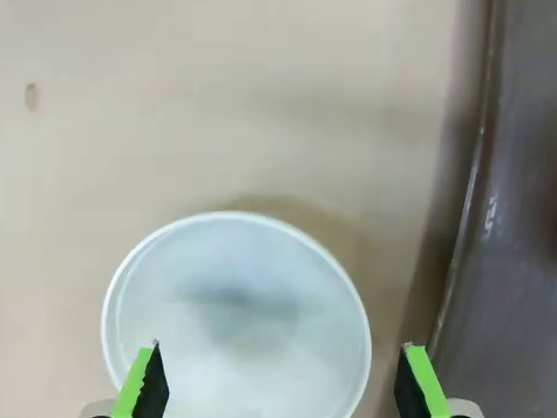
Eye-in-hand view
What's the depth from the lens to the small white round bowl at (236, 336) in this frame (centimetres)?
About 21.0 centimetres from the camera.
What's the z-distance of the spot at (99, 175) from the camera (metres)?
Looks like 0.209 metres.
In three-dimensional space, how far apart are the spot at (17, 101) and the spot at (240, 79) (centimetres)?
Roughly 13.5 centimetres in a straight line.
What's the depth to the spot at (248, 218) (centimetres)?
The camera is 16.2 centimetres from the spot at (248, 218).
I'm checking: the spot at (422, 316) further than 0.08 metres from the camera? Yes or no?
Yes.
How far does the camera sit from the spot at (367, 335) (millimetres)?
Somewhere near 153 millimetres.
